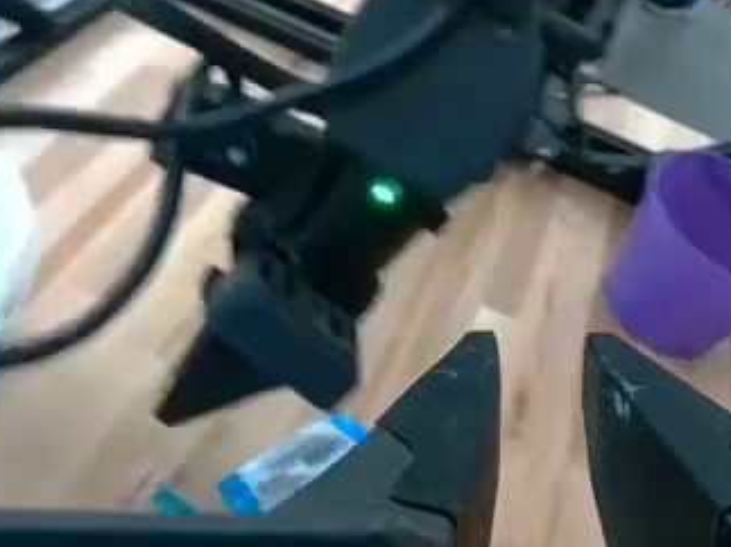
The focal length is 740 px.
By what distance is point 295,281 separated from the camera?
261mm

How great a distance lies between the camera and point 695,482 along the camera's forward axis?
6.1 centimetres

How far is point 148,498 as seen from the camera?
43.1 cm

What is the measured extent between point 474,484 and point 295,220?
0.771 ft

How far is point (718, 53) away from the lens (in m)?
2.85

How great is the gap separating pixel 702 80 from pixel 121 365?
275.3cm

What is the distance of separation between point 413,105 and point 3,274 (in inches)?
9.23

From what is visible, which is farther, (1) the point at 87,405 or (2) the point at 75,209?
(2) the point at 75,209

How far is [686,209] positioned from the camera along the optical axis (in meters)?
0.59

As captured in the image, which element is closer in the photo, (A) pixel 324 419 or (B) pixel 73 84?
(A) pixel 324 419

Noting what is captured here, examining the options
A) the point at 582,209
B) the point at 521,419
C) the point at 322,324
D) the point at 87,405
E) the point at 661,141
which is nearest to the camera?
the point at 322,324

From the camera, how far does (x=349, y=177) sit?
0.29m

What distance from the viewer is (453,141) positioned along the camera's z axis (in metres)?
0.23

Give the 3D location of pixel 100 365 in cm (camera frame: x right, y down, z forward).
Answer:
(-15.8, 5.5, 47.6)

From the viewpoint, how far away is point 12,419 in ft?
1.46

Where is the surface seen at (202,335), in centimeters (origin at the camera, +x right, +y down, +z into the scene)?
(-6.3, 2.4, 30.7)

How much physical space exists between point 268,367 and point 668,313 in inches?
15.77

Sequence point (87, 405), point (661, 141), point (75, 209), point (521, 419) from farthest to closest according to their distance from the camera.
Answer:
1. point (661, 141)
2. point (75, 209)
3. point (521, 419)
4. point (87, 405)

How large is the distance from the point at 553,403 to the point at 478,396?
468 mm

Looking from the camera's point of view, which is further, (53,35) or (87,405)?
(53,35)

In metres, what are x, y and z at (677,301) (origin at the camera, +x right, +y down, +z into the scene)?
(0.238, 0.022, 0.531)

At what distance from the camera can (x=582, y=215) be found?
667 mm

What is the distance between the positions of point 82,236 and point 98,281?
4.1cm
